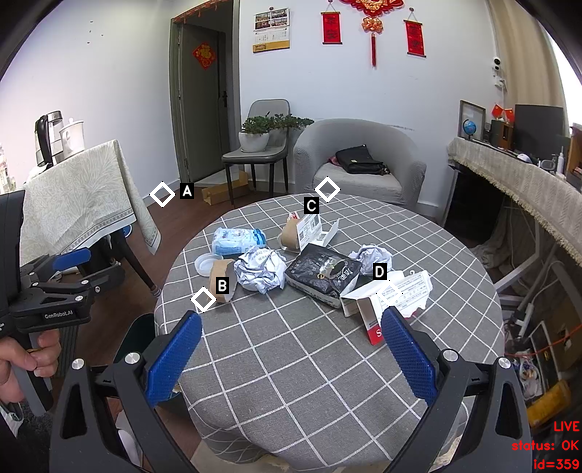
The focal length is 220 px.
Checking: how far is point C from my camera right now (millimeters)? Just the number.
1144
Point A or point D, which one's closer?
point D
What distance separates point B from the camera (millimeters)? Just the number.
239
